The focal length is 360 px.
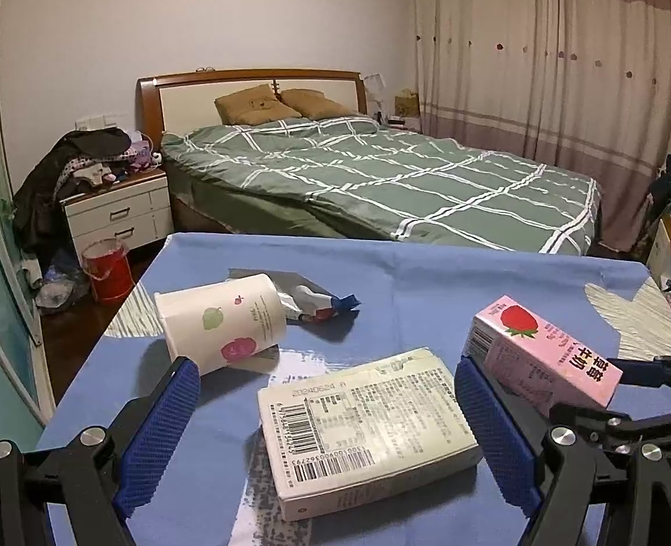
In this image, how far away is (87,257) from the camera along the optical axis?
1415mm

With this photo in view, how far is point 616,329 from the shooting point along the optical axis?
28.6 centimetres

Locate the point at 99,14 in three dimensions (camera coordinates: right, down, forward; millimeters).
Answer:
(-1339, -1490, 1312)

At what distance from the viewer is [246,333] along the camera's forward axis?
23.3 centimetres

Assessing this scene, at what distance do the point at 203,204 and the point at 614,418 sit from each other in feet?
5.286

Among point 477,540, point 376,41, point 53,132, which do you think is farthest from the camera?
point 376,41

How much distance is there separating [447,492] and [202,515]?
135 mm

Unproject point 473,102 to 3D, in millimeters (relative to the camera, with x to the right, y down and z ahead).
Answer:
(1254, -1520, 2802)

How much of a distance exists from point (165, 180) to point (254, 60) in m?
1.154

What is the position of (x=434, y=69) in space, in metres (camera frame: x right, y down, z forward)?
(0.957, -1.923, 2.928)

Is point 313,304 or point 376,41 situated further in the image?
point 376,41

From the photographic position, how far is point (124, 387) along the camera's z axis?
219mm

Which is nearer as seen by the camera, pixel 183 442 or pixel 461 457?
pixel 461 457

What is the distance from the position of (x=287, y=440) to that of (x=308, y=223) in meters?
0.945

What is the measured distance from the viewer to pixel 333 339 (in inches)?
11.05

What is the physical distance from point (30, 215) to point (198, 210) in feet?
2.981

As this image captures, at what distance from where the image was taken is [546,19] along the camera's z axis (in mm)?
2018

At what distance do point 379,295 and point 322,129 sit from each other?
78.73 inches

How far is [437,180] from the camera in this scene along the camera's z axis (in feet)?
4.518

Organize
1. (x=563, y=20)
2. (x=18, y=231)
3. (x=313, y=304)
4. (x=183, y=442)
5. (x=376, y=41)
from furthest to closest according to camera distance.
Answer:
(x=376, y=41) → (x=563, y=20) → (x=18, y=231) → (x=313, y=304) → (x=183, y=442)

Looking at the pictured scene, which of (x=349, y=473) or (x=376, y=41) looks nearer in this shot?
(x=349, y=473)

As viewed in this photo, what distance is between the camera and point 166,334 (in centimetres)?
20.4

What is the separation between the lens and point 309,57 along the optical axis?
2447 mm
